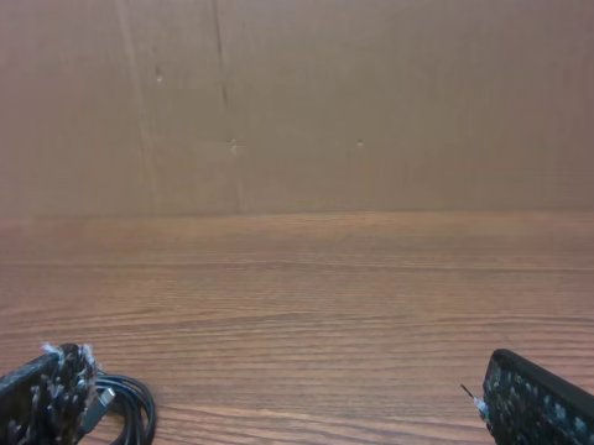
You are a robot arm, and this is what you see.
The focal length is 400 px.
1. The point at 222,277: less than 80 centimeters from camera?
Yes.
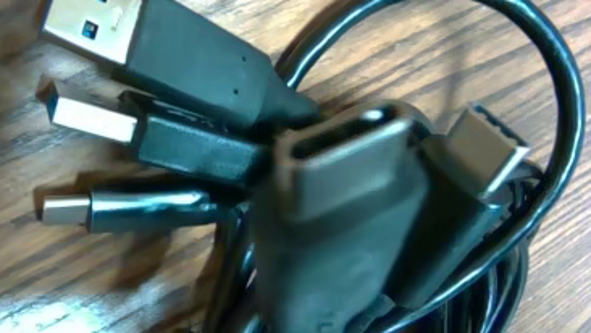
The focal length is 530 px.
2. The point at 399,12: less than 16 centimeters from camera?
Yes.
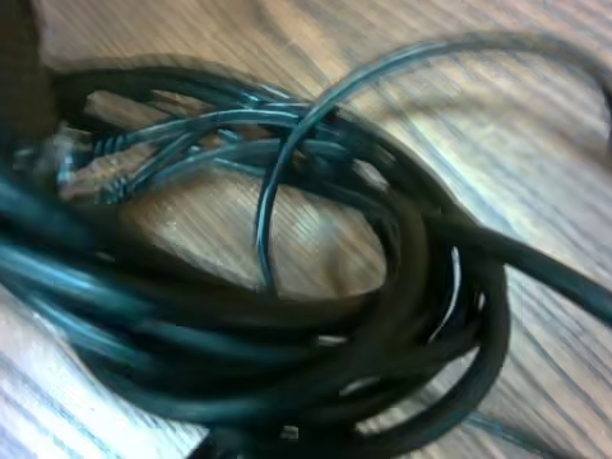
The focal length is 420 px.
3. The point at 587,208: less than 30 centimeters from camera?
Yes.
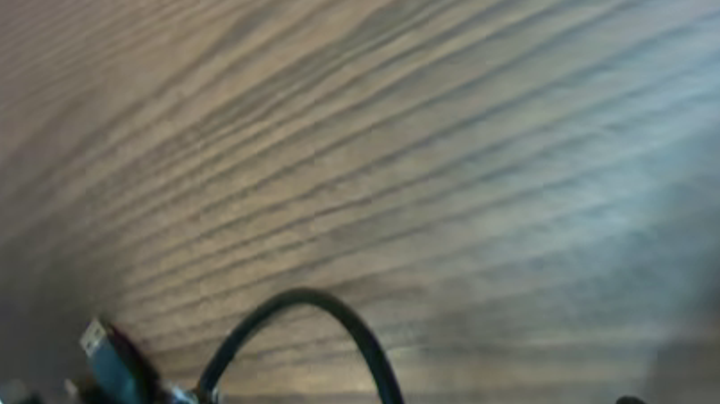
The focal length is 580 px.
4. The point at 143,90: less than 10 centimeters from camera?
No.
